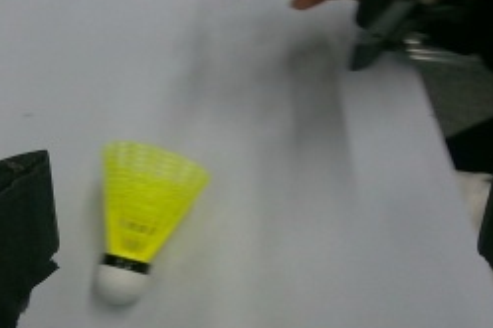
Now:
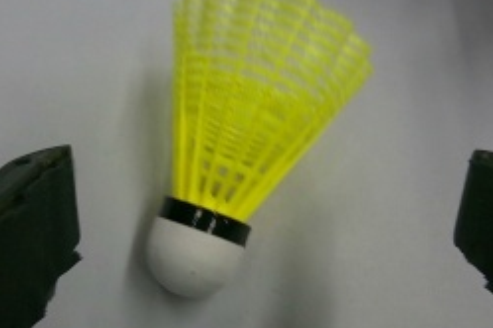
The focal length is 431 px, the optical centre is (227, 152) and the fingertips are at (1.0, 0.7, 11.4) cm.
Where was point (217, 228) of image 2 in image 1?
[133, 267]
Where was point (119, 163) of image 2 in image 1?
[84, 237]
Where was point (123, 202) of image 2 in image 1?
[87, 260]
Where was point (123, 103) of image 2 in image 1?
[84, 202]
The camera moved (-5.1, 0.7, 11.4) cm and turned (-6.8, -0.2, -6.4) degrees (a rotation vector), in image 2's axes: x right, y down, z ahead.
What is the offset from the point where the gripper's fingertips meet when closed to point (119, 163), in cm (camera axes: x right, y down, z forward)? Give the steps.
In image 1: (84, 237)
Lens distortion: small
With the camera's turn undone = (84, 237) rotated by (6.8, 0.2, 6.4) degrees = (82, 169)
Disparity in x = 82 - 119 = -37 px
Pixels from centre = 82 - 227 = -145 px
Depth = (focal length * move right - pixels from centre * move ahead) / disparity = (431 * (-5.1) - (-145) * 11.4) / (-37) = (-2198.1 - (-1653)) / (-37) = -545.1 / (-37) = 14.7 cm
Right of the camera = (x - centre x) * depth / focal length = (119 - 227) * 14.7 / 431 = -3.7 cm
Down from the camera = (y - centre y) * depth / focal length = (163 - 152) * 14.7 / 431 = 0.4 cm
Offset = (right, down, depth) - fingertips = (-3.7, 0.4, 14.7) - (1.0, 0.7, 11.4) = (-4.7, -0.3, 3.3) cm
Between the fingers? no
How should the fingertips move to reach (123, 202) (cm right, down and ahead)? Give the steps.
In image 1: (87, 260)
Lens distortion: small
With the camera's turn undone = (87, 260) rotated by (6.8, 0.2, 6.4) degrees = (83, 191)
Disparity in x = 83 - 123 = -40 px
Pixels from centre = 83 - 227 = -144 px
Depth = (focal length * move right - pixels from centre * move ahead) / disparity = (431 * (-5.1) - (-144) * 11.4) / (-40) = (-2198.1 - (-1641.6)) / (-40) = -556.5 / (-40) = 13.9 cm
Right of the camera = (x - centre x) * depth / focal length = (123 - 227) * 13.9 / 431 = -3.4 cm
Down from the camera = (y - centre y) * depth / focal length = (202 - 152) * 13.9 / 431 = 1.6 cm
Offset = (right, down, depth) - fingertips = (-3.4, 1.6, 13.9) - (1.0, 0.7, 11.4) = (-4.4, 0.9, 2.5) cm
Between the fingers? no
